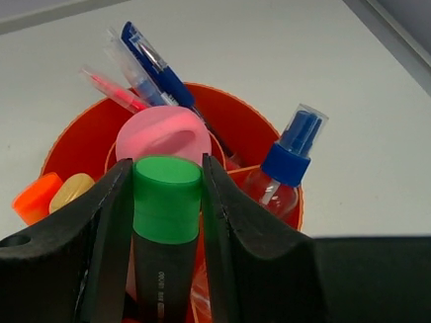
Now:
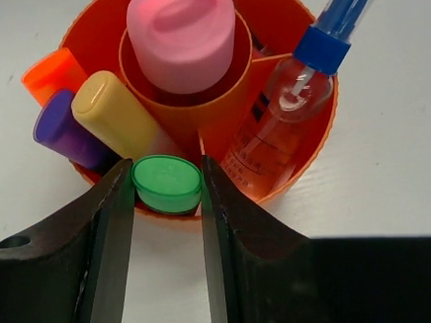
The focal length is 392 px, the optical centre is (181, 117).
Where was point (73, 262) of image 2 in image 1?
on the gripper
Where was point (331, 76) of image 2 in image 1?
[296, 187]
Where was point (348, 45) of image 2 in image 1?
[308, 161]
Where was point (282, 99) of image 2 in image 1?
hidden
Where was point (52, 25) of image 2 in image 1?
[25, 136]
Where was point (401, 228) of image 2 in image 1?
hidden
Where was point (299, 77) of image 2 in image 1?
[267, 189]
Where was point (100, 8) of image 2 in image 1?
[80, 129]
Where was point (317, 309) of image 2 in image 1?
on the gripper
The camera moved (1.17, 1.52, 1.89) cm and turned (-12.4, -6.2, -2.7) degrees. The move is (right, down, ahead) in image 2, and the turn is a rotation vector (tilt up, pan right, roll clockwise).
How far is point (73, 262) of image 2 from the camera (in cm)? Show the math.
Same point in image 1: it moves with the camera, so can't triangulate
Estimated depth ≈ 6.3 cm
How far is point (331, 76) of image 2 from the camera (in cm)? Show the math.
Same point in image 1: (296, 187)
Lens distortion: small
With the camera's turn undone = (296, 187) rotated by (12.4, 6.2, 2.7) degrees = (340, 109)
Shift in y = 109 - 76 = 33 px
Pixels from centre = 109 - 117 = -8 px
Depth = (focal length × move down - pixels from centre × move ahead) / shift = (392 × 1.52 - (-8) × 1.89) / 33 = (595.84 - (-15.12)) / 33 = 610.96 / 33 = 18.5 cm
